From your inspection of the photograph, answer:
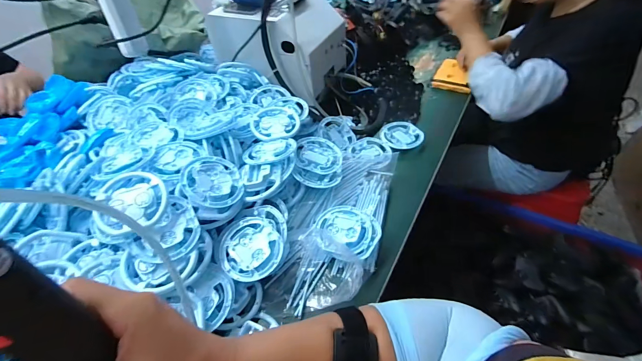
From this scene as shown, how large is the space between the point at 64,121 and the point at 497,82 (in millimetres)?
941

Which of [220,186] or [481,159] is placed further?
[481,159]

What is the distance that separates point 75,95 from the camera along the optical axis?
0.684 m

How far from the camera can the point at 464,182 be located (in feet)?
3.690

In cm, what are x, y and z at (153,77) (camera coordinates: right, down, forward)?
(-44.2, -27.2, 82.8)

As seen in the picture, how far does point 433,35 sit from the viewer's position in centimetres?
122.7

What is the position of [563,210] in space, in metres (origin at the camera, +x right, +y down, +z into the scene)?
(0.800, 0.098, 1.035)

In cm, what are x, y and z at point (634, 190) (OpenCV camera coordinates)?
(143.3, 4.6, 143.3)

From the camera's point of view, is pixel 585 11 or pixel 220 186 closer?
pixel 220 186

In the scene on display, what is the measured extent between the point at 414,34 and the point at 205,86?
87.0cm

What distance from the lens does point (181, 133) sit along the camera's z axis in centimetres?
62.9

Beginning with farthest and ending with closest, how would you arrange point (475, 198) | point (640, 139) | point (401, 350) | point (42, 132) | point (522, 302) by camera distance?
point (640, 139)
point (475, 198)
point (522, 302)
point (42, 132)
point (401, 350)

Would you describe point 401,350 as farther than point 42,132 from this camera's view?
No

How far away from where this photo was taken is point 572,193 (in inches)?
39.72

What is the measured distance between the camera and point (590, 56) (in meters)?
0.803

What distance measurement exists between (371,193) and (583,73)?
0.664 metres

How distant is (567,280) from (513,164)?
0.355 metres

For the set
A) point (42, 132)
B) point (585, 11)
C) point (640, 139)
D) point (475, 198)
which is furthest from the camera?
point (640, 139)

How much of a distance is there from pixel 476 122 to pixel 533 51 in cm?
28.9

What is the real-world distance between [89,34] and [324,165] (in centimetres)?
79.5

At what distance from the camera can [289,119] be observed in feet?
2.227

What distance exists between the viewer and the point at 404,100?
902 millimetres

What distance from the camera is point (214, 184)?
1.784 feet
